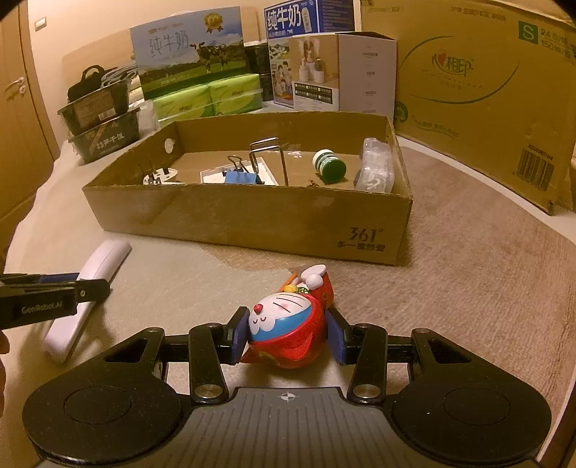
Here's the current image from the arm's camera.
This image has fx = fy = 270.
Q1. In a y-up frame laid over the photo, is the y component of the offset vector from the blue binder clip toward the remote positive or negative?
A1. negative

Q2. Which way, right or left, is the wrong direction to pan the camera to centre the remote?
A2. right

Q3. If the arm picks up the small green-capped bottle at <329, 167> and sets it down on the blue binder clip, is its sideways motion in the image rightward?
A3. no

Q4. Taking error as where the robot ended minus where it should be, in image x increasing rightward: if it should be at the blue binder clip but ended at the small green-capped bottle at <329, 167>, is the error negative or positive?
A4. positive

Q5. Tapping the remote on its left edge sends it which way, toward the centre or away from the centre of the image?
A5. toward the centre

